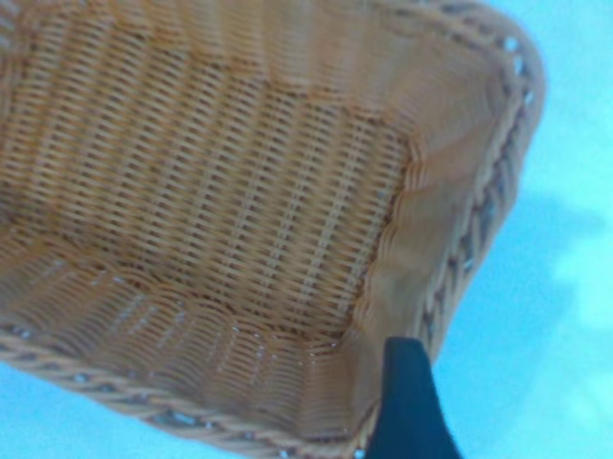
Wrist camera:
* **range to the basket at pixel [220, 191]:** 321 millimeters
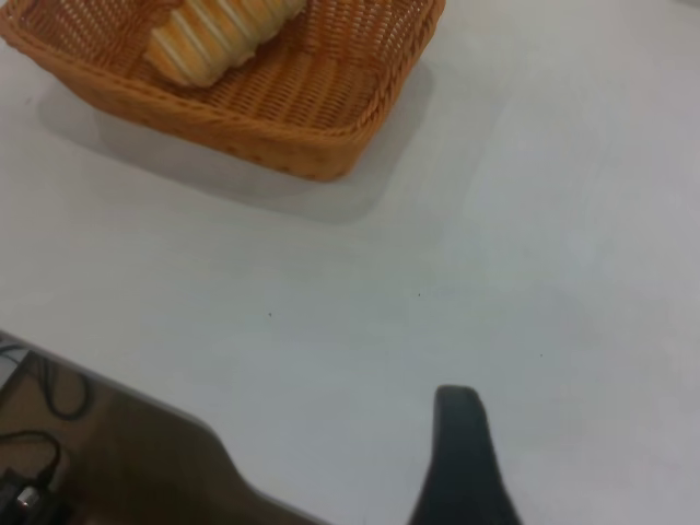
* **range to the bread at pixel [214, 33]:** 520 millimeters
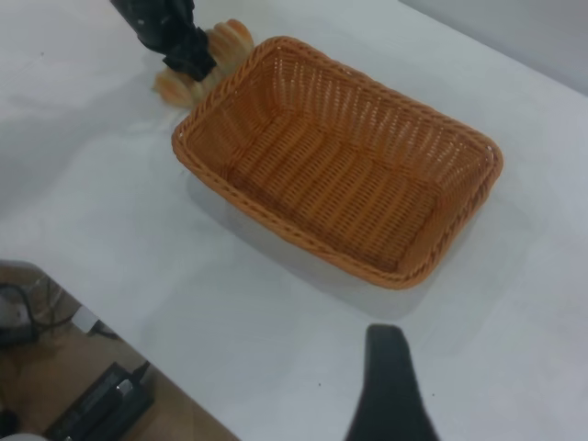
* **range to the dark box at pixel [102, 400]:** 1286 millimeters
